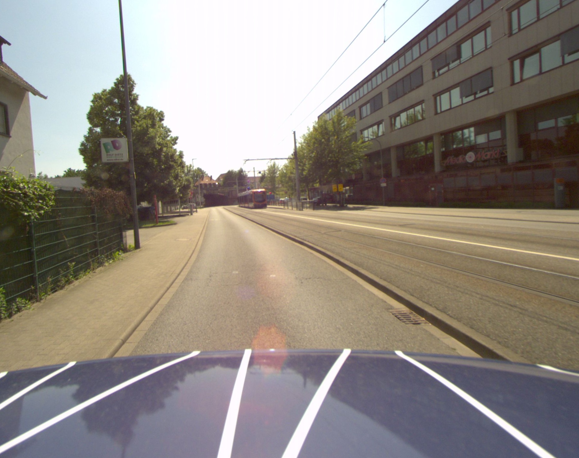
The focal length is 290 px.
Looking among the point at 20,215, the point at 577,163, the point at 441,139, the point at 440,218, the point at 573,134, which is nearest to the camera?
the point at 20,215

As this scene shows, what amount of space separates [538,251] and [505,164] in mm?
22420

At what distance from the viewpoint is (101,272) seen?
21.6ft

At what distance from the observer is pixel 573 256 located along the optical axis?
698cm

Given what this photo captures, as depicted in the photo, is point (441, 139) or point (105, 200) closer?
point (105, 200)

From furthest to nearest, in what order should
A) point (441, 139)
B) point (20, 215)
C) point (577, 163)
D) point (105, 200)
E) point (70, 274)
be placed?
1. point (441, 139)
2. point (577, 163)
3. point (105, 200)
4. point (70, 274)
5. point (20, 215)

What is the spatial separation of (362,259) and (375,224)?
7780 millimetres

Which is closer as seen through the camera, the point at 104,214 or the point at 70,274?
the point at 70,274

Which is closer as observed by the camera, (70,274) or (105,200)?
(70,274)

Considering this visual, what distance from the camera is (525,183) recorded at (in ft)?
73.8

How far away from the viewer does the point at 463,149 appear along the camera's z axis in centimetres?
2960

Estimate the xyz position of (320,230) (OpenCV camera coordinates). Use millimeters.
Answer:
(1257, 21, 13726)

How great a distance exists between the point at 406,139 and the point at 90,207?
3525 cm

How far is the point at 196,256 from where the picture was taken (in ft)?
29.1

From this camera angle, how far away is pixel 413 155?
1544 inches

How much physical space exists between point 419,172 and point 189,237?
99.5 feet

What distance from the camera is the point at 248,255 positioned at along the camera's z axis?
29.4 feet

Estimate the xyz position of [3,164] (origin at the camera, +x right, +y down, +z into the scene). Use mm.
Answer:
(-12305, -2701, 10711)

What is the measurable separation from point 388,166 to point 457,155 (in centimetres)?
1169

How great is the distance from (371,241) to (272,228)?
6.84m

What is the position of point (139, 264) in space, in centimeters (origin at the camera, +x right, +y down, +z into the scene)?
(-414, 97, 758)

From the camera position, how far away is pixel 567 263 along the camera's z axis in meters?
6.32

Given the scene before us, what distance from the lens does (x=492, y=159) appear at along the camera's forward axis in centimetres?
2623
